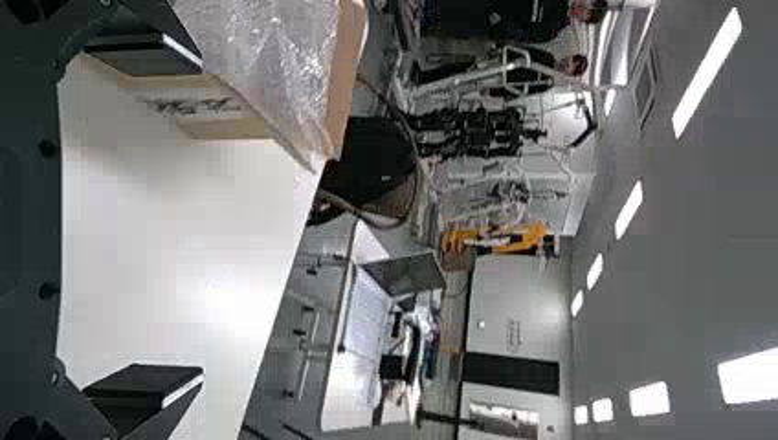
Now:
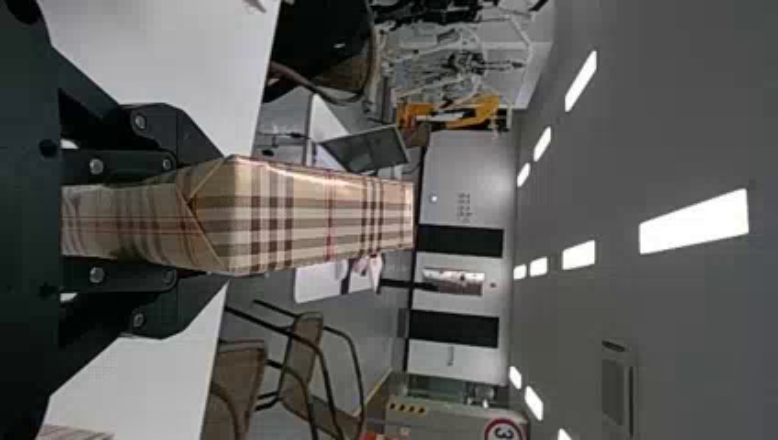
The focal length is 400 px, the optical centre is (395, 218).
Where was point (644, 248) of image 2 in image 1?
[729, 396]
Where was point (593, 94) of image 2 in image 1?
[644, 222]
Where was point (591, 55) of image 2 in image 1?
[637, 185]
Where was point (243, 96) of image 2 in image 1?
[288, 223]
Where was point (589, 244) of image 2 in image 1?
[661, 387]
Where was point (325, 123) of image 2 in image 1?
[367, 247]
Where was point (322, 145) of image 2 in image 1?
[362, 267]
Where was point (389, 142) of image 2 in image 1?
[429, 266]
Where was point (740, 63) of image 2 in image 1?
out of view
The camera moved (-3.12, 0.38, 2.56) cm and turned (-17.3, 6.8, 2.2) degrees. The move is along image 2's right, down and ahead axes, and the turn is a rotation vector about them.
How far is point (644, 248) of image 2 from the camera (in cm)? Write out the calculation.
In image 1: (729, 396)
Lens distortion: small
Without the rotation = (729, 396) rotated by (17.3, -6.8, -2.2) degrees = (639, 247)
Disparity in x = 639 - 644 = -5 px, too small to triangulate
Estimated depth: about 330.6 cm
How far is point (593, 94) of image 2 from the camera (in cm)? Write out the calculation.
In image 1: (644, 222)
Lens distortion: small
Without the rotation = (644, 222) rotated by (17.3, -6.8, -2.2) degrees = (589, 93)
Disparity in x = 589 - 593 = -4 px, too small to triangulate
Estimated depth: about 499.5 cm
